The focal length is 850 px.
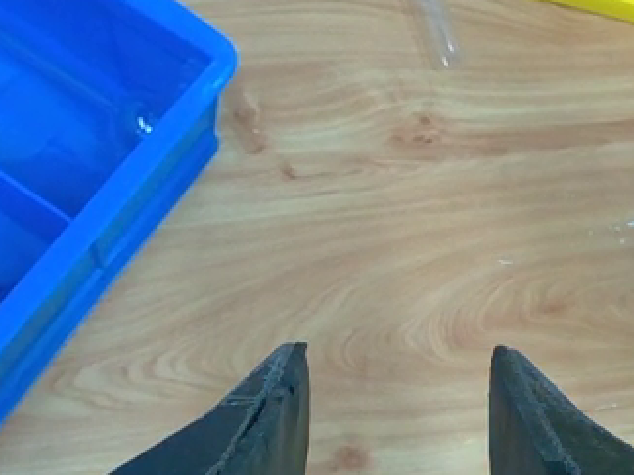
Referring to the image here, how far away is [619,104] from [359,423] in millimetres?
233

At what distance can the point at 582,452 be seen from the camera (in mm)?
92

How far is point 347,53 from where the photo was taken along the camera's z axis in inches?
17.68

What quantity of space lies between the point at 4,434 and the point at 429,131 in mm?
246

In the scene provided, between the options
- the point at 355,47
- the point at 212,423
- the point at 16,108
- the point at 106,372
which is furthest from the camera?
the point at 355,47

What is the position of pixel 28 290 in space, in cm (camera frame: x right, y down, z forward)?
(-9.9, 1.8, 30.3)

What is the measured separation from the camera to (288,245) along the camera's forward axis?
41.1 centimetres

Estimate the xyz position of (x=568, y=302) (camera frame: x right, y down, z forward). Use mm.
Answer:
(129, 33, 421)

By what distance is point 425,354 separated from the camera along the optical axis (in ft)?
1.32

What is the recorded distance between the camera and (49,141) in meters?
0.41

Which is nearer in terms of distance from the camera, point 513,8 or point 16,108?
point 16,108

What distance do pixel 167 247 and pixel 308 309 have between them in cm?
7.2

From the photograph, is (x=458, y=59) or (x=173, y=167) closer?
(x=173, y=167)

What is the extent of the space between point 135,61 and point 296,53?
0.09 m

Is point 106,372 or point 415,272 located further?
point 415,272

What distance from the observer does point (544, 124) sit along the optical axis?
45.2 centimetres

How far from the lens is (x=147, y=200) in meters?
0.38

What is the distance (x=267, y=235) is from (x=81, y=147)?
3.77 inches

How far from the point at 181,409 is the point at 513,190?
20.0cm

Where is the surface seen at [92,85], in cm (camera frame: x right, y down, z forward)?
(-10.6, -7.3, 42.1)

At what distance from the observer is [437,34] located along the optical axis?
0.46m

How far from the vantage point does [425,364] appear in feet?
1.31

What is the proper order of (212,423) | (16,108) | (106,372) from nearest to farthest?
(212,423), (106,372), (16,108)
